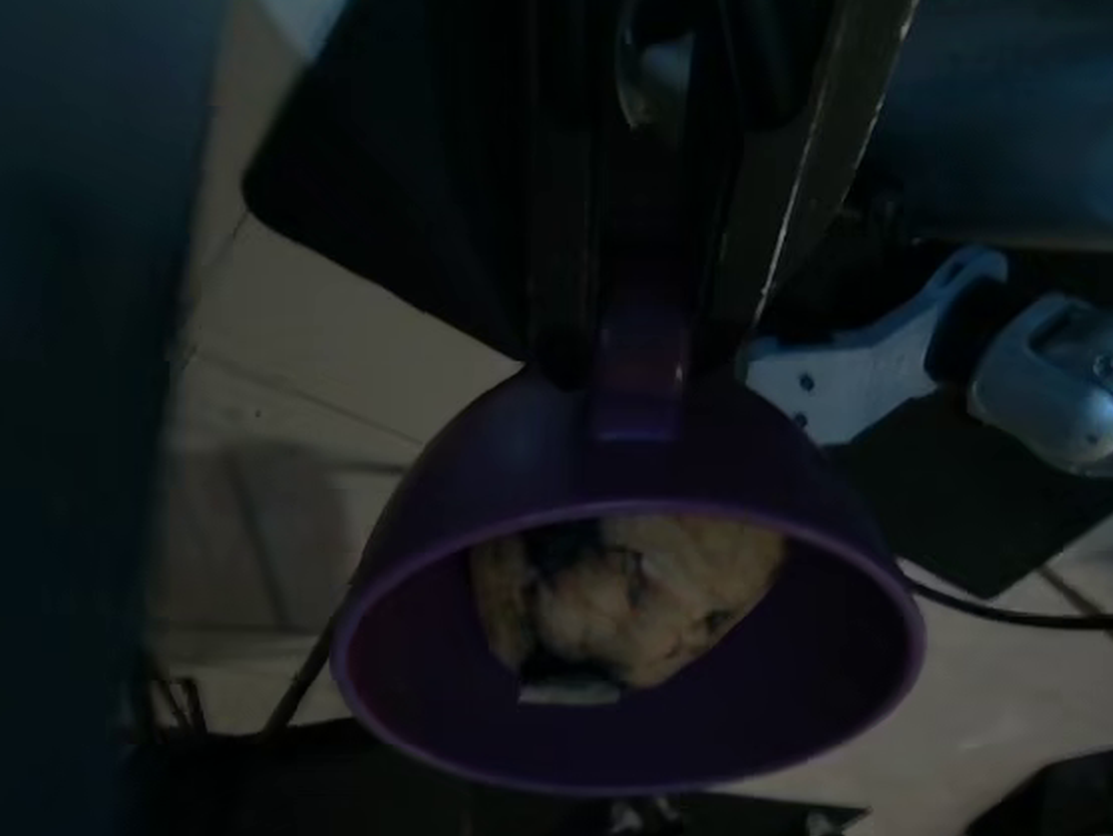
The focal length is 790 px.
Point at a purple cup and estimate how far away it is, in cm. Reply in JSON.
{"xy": [820, 661], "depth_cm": 14.1}
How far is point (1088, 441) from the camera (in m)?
0.296
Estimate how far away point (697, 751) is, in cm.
14.8
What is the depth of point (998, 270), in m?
0.331
